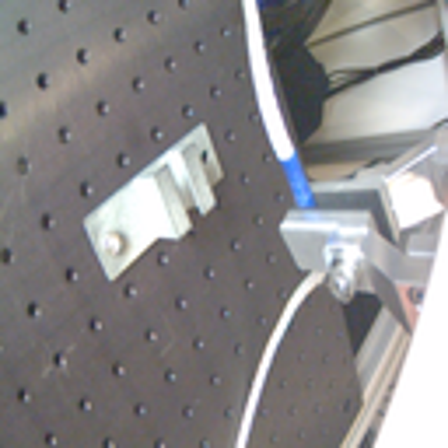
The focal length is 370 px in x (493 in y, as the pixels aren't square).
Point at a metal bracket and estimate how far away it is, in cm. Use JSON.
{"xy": [155, 204], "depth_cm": 19.6}
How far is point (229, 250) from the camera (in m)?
0.25
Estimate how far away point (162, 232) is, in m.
0.20
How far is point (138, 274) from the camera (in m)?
0.21
